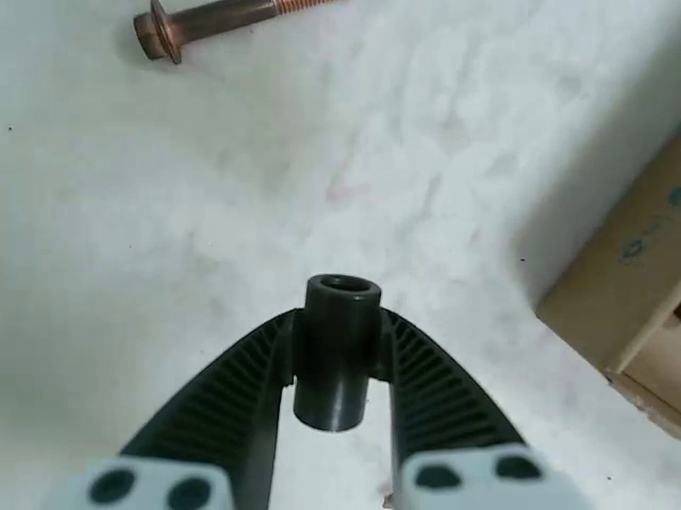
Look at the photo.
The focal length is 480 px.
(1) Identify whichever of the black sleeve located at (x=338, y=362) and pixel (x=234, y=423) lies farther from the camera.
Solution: the black sleeve located at (x=338, y=362)
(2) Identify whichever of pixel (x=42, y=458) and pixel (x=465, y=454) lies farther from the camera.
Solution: pixel (x=42, y=458)
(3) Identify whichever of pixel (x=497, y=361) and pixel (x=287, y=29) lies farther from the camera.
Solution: pixel (x=497, y=361)
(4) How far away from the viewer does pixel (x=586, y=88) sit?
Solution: 177 mm
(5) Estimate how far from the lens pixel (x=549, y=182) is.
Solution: 182 mm
